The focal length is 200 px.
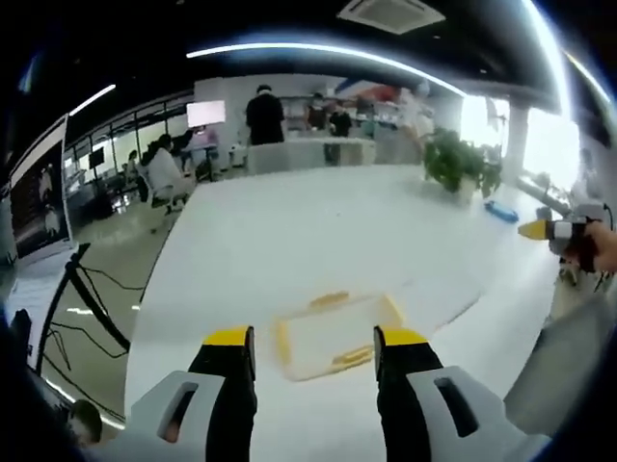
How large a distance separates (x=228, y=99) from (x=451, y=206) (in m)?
3.88

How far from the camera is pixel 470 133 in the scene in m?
3.12

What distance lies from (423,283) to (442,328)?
10.6 cm

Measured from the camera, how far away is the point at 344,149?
2804mm

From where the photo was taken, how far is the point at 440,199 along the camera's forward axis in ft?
2.37

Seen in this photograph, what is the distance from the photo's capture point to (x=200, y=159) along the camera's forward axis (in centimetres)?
260.8

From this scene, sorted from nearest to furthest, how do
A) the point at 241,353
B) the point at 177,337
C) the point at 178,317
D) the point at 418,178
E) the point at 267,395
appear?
1. the point at 241,353
2. the point at 267,395
3. the point at 177,337
4. the point at 178,317
5. the point at 418,178

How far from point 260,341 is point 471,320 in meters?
0.34

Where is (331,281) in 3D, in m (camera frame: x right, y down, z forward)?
(0.030, 0.086, 0.356)

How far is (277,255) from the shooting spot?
1.402ft

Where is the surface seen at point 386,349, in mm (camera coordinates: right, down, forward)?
(31, 50, 73)

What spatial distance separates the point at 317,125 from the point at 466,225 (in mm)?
3079

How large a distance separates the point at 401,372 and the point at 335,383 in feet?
0.62

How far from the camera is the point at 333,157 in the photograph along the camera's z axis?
3.02 meters

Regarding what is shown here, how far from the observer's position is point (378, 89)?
11.507ft

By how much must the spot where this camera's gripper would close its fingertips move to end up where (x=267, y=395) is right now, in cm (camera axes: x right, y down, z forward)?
(-5.3, 14.0, 5.6)

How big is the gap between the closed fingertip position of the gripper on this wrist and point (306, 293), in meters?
0.21

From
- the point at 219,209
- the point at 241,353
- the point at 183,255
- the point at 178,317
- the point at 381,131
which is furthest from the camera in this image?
the point at 381,131

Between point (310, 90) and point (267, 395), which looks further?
point (310, 90)

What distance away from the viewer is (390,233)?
0.49 m

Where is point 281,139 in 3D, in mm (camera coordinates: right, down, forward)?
(-331, -962, 1921)

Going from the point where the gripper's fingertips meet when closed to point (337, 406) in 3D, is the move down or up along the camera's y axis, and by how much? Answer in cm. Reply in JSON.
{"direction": "down", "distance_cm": 14.5}

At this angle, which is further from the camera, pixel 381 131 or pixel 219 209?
pixel 381 131

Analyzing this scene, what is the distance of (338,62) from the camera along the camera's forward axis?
2.88m

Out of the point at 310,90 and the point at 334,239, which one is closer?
the point at 334,239

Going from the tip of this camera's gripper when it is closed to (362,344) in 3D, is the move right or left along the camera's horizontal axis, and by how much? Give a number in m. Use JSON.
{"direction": "right", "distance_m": 0.068}

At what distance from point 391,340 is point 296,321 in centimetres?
22.6
